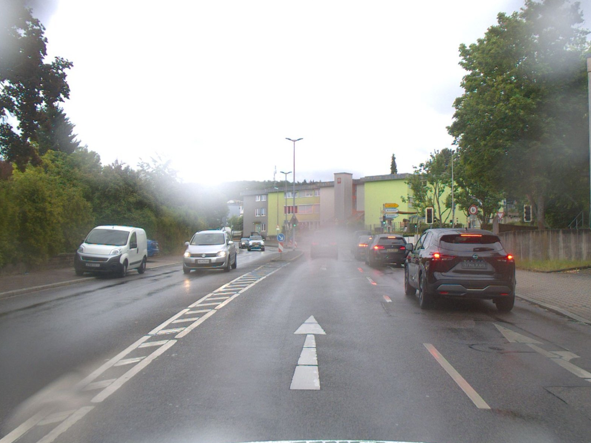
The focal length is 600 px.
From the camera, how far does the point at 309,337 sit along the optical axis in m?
8.29

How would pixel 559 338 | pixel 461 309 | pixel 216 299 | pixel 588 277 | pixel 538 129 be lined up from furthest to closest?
pixel 538 129, pixel 588 277, pixel 216 299, pixel 461 309, pixel 559 338

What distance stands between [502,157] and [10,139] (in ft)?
83.0

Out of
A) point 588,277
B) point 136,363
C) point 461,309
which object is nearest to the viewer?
point 136,363

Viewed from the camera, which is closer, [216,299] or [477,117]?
[216,299]

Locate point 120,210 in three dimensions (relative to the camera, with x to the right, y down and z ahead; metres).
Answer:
(-9.84, -0.60, 34.05)

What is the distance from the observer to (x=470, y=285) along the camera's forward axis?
11.2 meters

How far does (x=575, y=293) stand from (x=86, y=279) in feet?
47.5

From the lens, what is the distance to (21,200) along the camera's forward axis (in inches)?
845

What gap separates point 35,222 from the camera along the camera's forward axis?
21.0 meters

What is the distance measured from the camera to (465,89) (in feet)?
110

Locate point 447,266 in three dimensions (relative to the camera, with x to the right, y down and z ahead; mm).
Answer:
(2872, 810, 11349)

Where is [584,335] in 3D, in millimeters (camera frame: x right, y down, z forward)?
(4456, 1682, 9219)

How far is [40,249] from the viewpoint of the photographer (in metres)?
21.3

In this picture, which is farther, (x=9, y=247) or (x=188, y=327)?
(x=9, y=247)

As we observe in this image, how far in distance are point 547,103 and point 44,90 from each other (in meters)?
22.9

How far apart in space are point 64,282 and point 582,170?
3198 cm

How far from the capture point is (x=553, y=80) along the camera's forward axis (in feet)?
106

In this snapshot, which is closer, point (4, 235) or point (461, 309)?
point (461, 309)

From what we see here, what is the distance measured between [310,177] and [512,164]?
34.2 feet

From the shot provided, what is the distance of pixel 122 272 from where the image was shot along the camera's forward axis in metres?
20.9

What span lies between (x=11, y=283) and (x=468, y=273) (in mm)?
12820

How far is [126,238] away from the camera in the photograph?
74.0ft
